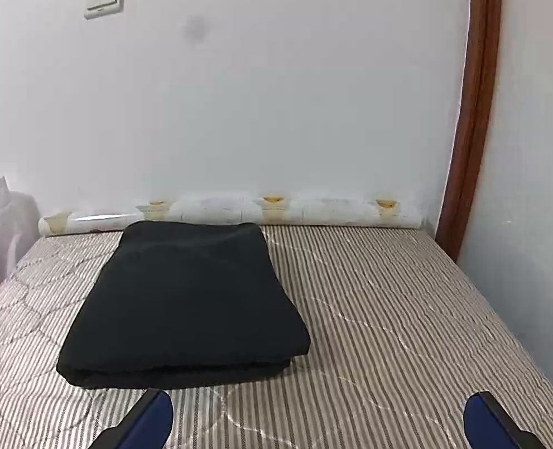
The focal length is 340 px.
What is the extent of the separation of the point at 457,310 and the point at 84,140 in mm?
803

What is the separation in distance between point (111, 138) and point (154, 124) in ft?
0.33

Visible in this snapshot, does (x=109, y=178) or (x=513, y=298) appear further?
(x=109, y=178)

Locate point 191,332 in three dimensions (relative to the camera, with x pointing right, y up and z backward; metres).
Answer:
(-0.088, -0.106, -0.330)

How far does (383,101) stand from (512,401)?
24.47 inches

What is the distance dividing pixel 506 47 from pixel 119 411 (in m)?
0.95

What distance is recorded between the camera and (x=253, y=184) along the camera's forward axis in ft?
2.45

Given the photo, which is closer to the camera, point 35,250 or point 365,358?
point 365,358

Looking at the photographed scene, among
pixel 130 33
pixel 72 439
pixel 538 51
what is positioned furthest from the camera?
pixel 130 33

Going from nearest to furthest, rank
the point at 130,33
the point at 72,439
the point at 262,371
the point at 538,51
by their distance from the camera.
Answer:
1. the point at 72,439
2. the point at 262,371
3. the point at 538,51
4. the point at 130,33

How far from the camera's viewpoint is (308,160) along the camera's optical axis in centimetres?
73.7

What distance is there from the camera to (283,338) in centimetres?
33.0

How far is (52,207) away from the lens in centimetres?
71.2

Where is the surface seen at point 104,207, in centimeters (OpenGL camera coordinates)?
(-39.1, 5.5, -71.8)

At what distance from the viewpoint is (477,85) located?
0.66 meters

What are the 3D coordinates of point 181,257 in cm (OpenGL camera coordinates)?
(-12.7, -4.1, -44.4)

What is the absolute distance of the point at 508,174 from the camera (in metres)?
0.60

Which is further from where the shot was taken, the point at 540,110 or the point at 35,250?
the point at 35,250

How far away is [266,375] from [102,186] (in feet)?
1.93

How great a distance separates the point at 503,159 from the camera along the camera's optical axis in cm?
62.3

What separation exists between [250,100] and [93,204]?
1.369ft

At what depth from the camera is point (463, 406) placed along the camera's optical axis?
0.983 feet

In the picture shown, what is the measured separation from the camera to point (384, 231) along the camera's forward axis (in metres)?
0.72
